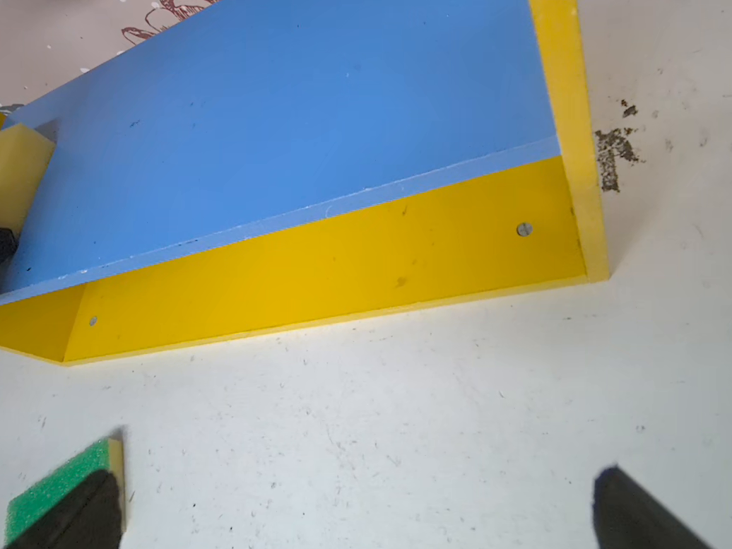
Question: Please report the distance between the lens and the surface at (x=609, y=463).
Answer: 26.2 cm.

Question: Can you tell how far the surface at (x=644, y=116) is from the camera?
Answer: 31.4 cm.

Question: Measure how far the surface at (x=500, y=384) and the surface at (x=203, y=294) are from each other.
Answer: 26.5 cm.

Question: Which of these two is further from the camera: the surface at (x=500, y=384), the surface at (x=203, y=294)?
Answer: The surface at (x=203, y=294).

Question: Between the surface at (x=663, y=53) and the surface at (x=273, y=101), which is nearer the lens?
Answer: The surface at (x=273, y=101).

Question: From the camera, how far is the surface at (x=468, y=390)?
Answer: 30.6 cm.

